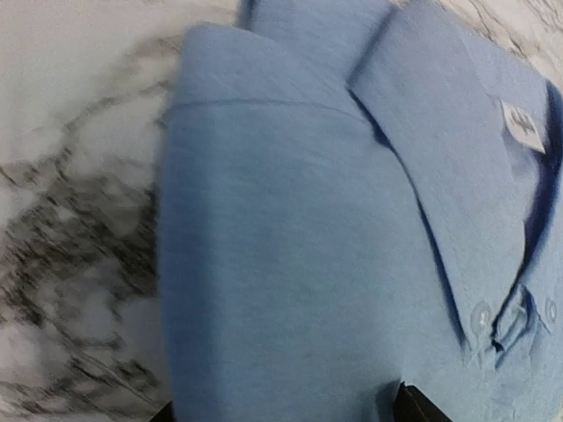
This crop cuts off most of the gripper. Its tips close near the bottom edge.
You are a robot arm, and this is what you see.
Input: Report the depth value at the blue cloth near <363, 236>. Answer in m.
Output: 0.110
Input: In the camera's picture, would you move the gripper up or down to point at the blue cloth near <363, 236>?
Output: up
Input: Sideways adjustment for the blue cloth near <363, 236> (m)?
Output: right 0.022
